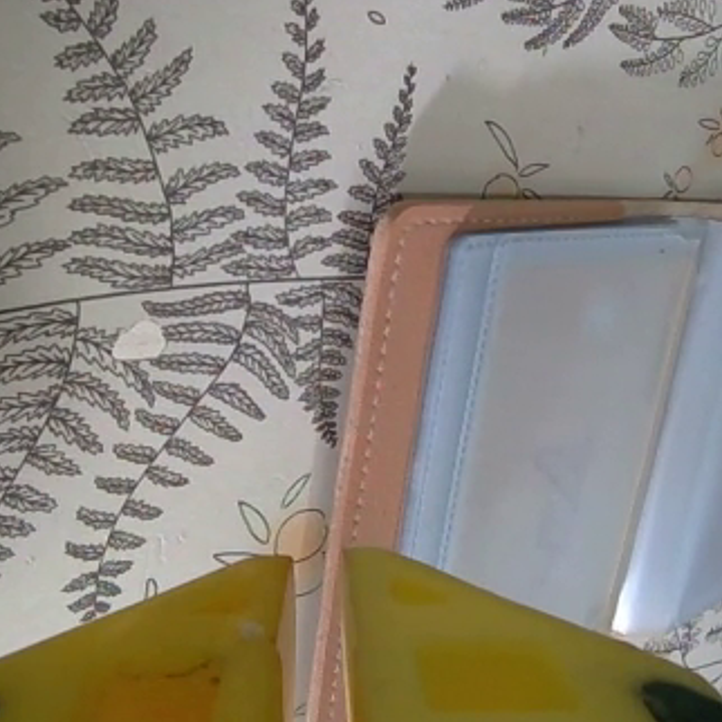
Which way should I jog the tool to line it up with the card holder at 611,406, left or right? The answer is right.
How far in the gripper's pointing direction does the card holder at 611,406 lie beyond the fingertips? About 0.071 m, forward only.
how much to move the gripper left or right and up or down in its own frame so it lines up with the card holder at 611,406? The gripper should go 0.057 m to the right and 0.024 m down.
